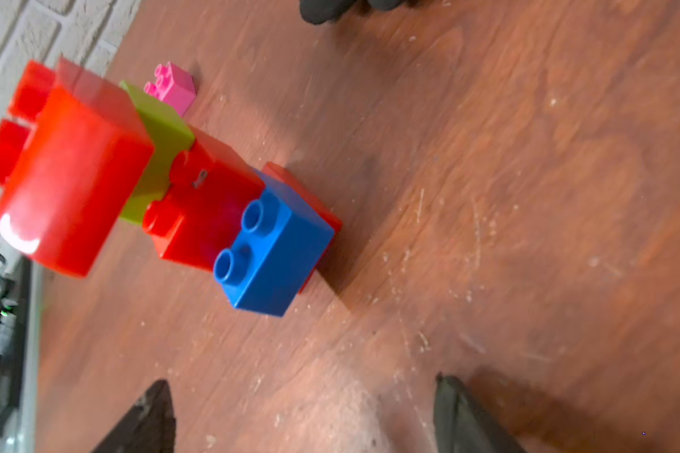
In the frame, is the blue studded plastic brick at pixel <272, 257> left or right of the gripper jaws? left
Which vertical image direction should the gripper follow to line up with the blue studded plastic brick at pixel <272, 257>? up
